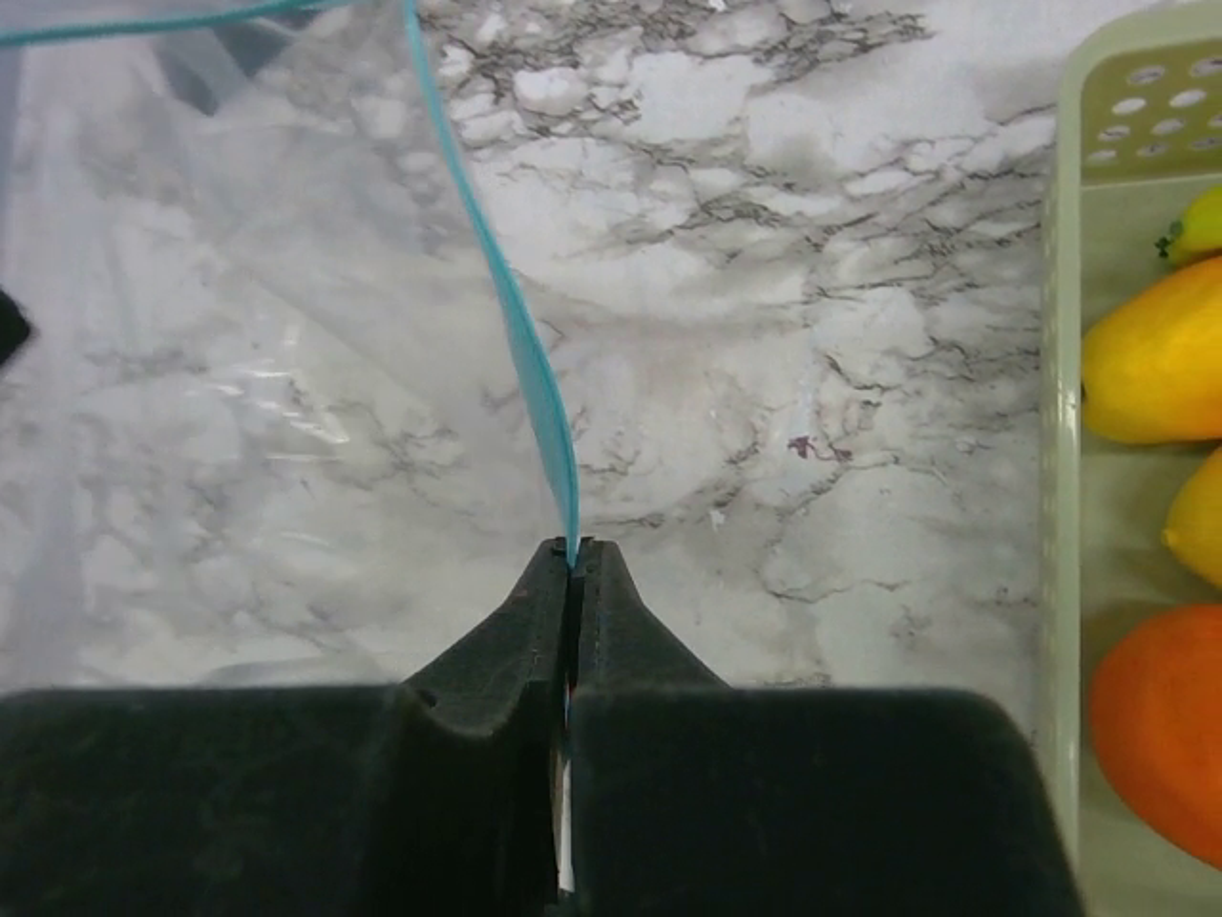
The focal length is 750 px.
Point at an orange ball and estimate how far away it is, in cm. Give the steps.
Location: (1156, 688)
Edge pixels: (1155, 618), (1155, 828)
Apparent size = 828 − 618 = 210 px
True size ≈ 6.0 cm
Depth = focal length × true size / apparent size = 750 × 6.0 / 210 = 21.4 cm
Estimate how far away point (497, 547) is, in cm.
35.2
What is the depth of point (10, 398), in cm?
47.7
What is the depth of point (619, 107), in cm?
33.7
